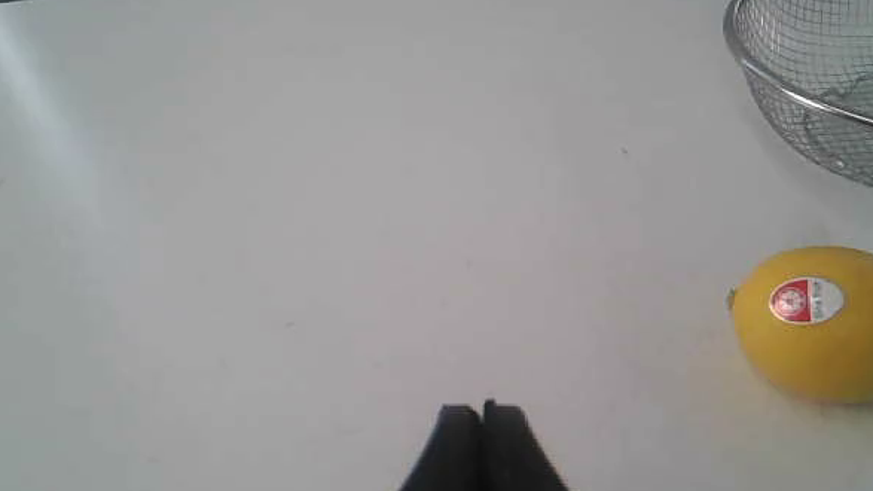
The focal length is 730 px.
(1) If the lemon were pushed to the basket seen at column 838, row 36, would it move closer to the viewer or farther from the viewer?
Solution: farther
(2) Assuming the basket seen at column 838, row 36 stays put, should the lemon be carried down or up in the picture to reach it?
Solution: up
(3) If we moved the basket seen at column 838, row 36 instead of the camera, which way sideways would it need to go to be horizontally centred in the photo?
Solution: left
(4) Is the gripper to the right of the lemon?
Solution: Nope.
